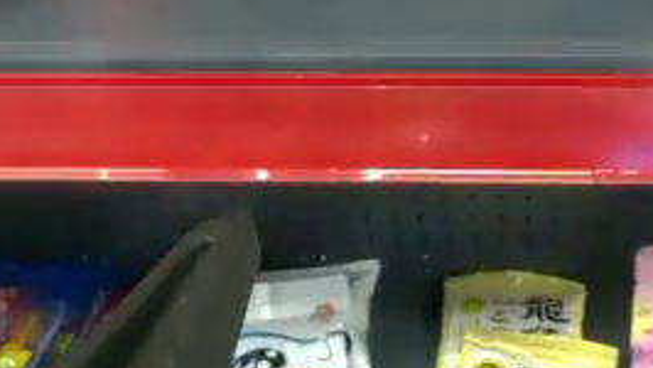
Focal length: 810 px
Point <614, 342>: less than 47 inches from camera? Yes
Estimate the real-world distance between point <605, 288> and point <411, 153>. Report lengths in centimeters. 50.0 centimeters
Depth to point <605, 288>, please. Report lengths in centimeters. 73.3 centimeters
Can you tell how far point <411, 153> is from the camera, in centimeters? 30.4 centimeters
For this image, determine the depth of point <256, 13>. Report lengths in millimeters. 348 millimeters
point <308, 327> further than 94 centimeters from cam No
